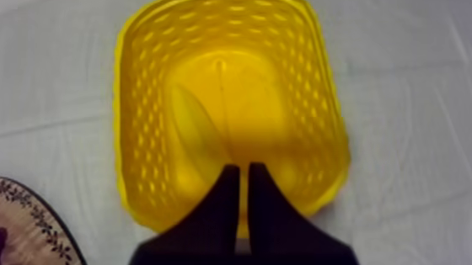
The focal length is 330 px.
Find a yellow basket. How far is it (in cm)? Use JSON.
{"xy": [226, 100], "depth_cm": 36.2}
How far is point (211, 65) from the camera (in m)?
0.371
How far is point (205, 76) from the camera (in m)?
0.368
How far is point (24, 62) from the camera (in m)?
0.366
